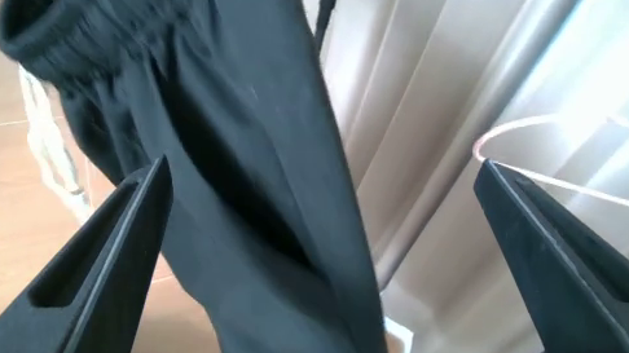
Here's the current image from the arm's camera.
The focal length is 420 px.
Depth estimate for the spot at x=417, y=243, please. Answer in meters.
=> Approx. 1.061 meters.
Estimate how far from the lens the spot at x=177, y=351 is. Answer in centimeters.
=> Approx. 114.9 centimeters.
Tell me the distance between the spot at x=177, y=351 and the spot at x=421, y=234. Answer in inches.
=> Approx. 29.4 inches.
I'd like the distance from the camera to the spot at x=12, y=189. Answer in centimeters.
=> Approx. 133.8 centimeters.
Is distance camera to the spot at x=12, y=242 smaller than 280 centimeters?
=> Yes.
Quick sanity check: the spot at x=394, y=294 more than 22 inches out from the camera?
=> Yes.
